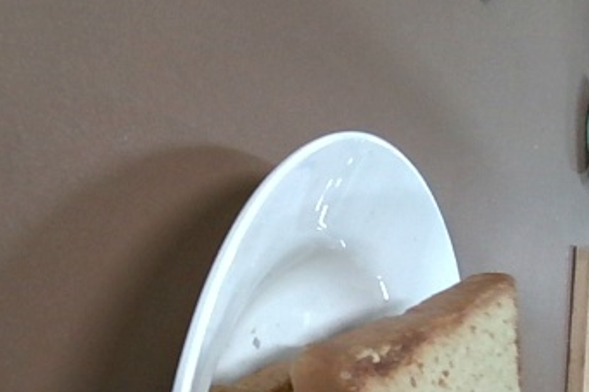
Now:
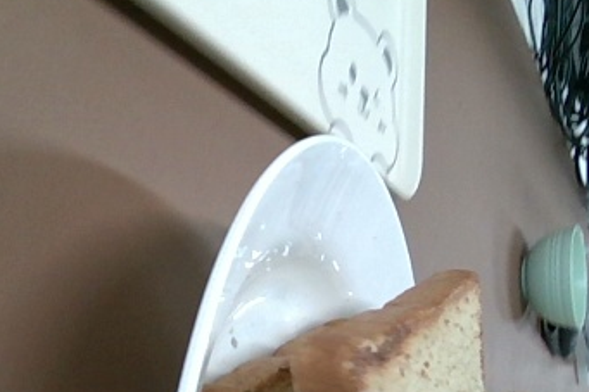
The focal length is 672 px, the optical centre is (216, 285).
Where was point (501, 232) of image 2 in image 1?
[573, 78]
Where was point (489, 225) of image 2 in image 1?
[564, 63]
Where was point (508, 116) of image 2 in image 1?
out of view
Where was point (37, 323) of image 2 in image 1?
out of view
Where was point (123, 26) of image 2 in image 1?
out of view
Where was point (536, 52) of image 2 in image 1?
out of view
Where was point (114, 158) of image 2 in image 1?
out of view
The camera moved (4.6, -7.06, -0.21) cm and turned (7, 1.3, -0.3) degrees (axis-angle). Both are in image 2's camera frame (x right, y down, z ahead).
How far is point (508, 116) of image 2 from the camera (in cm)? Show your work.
Match in image 1: out of view, so can't triangulate
Depth ≈ 75.1 cm
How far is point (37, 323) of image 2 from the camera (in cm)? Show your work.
Match in image 1: out of view, so can't triangulate
Depth ≈ 20.3 cm
